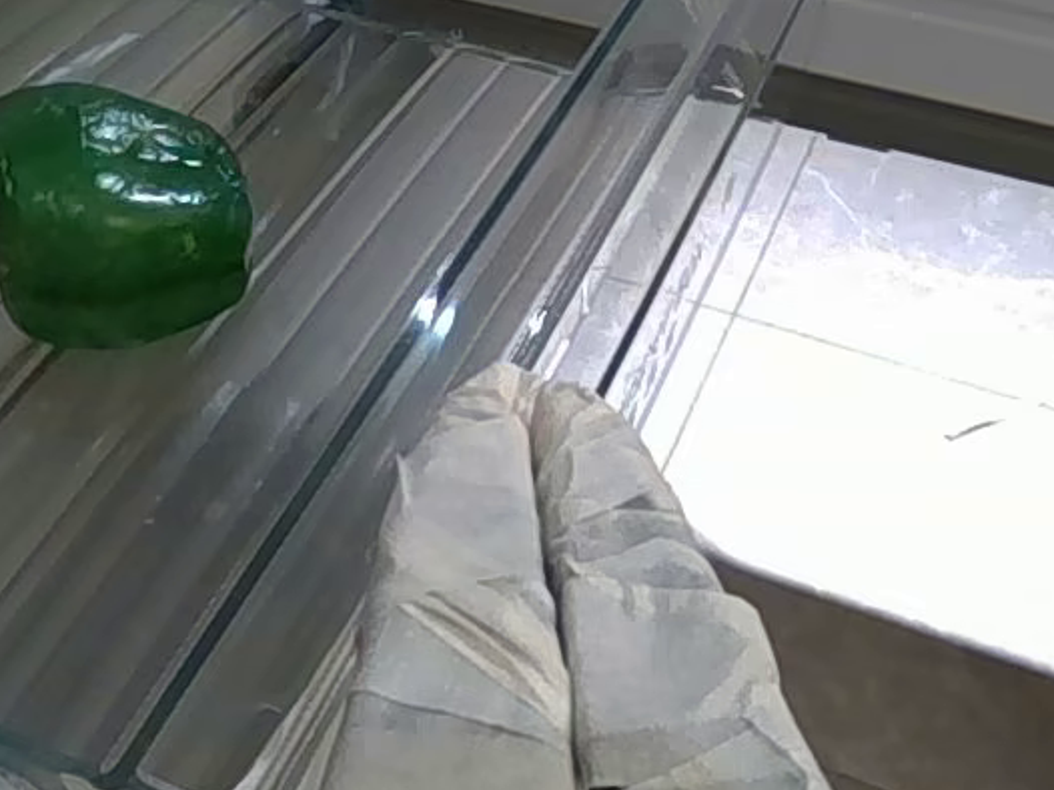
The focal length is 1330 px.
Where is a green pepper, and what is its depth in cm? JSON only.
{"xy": [115, 229], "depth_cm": 39.1}
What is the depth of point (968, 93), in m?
0.55
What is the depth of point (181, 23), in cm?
59.9
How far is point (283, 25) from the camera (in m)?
0.63
